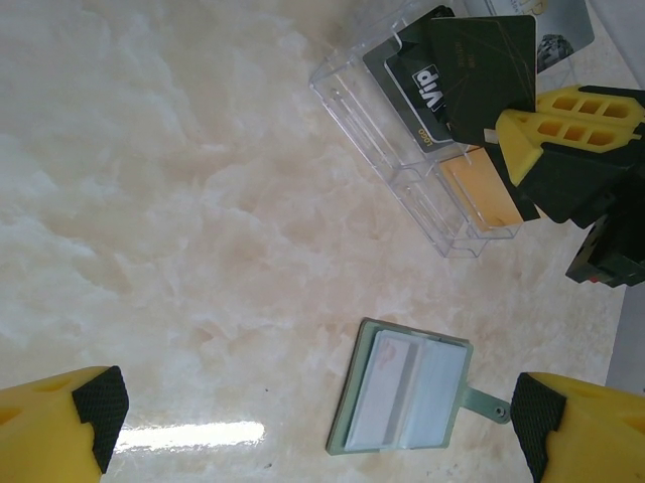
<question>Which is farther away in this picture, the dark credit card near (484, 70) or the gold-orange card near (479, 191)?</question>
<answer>gold-orange card</answer>
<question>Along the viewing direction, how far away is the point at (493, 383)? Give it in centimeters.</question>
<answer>43.8</answer>
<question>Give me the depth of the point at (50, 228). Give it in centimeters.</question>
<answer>18.0</answer>
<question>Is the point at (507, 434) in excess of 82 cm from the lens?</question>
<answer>nope</answer>
